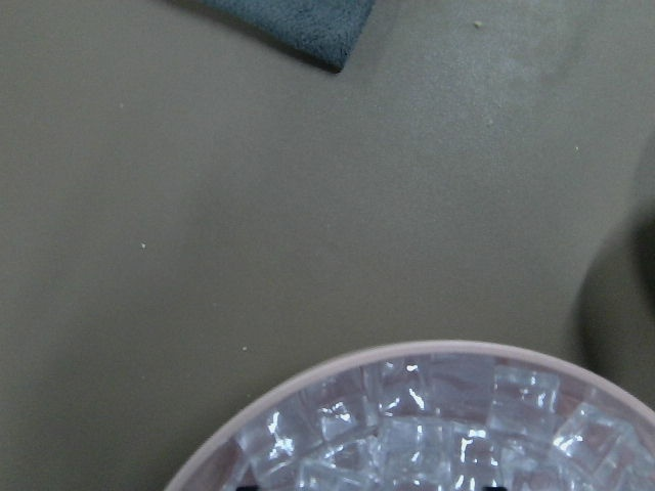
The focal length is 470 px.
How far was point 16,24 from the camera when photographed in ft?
0.743

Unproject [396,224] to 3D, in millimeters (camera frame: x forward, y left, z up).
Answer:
(236, -34, 10)

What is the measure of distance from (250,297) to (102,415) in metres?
0.090

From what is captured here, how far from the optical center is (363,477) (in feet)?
0.588

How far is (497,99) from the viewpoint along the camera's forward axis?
23.9 cm

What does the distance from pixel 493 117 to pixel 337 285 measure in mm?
116

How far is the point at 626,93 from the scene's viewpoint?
24.3 centimetres

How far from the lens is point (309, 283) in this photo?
9.19 inches

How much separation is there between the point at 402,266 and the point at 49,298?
0.172m

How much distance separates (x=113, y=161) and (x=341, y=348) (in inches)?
5.65

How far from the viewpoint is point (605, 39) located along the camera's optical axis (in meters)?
0.243

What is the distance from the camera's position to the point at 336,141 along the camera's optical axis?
235mm

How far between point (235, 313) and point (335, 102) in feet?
0.377

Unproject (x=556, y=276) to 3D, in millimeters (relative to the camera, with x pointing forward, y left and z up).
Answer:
(240, -115, -17)

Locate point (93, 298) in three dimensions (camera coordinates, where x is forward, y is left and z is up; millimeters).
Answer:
(228, 113, -26)

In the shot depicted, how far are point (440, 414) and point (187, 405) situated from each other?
123 mm

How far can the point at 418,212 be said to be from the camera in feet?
0.776

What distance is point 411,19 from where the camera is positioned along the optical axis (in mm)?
237
